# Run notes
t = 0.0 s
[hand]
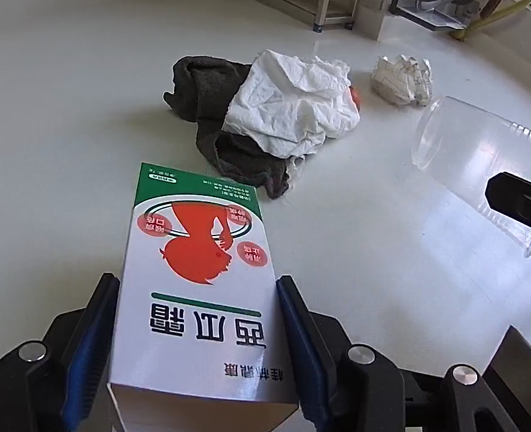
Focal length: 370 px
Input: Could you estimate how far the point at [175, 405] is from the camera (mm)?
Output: The point at [175, 405] has a depth from the camera of 80 mm.
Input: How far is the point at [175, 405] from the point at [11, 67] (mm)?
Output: The distance of the point at [175, 405] from the point at [11, 67] is about 351 mm.
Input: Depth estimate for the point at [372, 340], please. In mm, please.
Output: In camera coordinates, the point at [372, 340] has a depth of 172 mm.
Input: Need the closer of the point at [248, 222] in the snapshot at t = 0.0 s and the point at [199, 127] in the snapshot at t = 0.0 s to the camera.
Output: From the camera's viewpoint, the closer of the point at [248, 222] in the snapshot at t = 0.0 s and the point at [199, 127] in the snapshot at t = 0.0 s is the point at [248, 222] in the snapshot at t = 0.0 s.
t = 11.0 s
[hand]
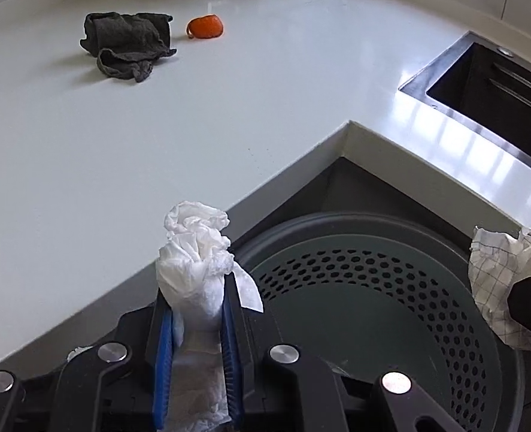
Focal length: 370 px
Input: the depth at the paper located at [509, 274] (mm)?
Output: The range from the camera to the paper located at [509, 274] is 132 mm.
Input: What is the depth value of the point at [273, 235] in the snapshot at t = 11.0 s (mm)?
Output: The z-distance from the camera to the point at [273, 235] in the snapshot at t = 11.0 s is 279 mm.
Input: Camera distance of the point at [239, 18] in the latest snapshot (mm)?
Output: Judging by eye, the point at [239, 18] in the latest snapshot is 444 mm from the camera.
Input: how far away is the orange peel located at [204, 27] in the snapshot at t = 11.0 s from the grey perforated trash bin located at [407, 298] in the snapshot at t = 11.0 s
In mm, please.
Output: Taking depth into account, the grey perforated trash bin located at [407, 298] in the snapshot at t = 11.0 s and the orange peel located at [204, 27] in the snapshot at t = 11.0 s are 361 mm apart.
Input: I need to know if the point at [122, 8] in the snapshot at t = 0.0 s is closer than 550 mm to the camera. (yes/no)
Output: Yes
